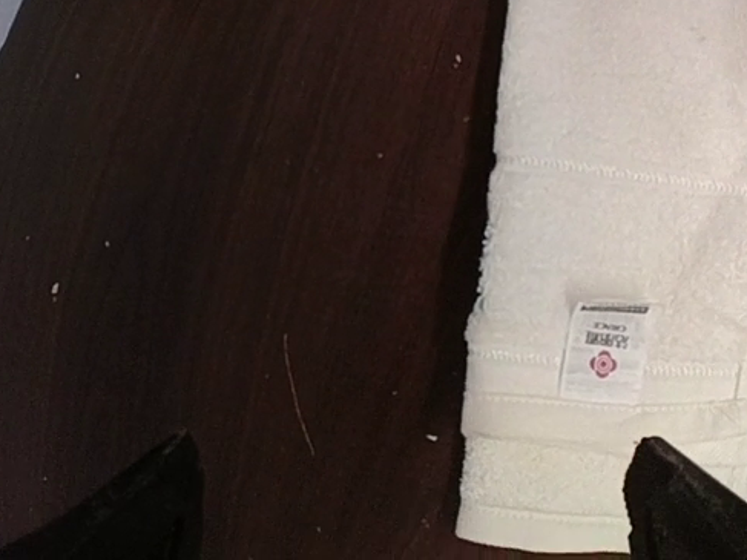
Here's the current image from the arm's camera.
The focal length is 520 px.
Starting from the middle of the photo, should the arm slide left or right to touch the towel seen at (x=632, y=318)? -> Right
If the camera panned right, would the towel seen at (x=632, y=318)'s distance from the centre of the view grow? -> No
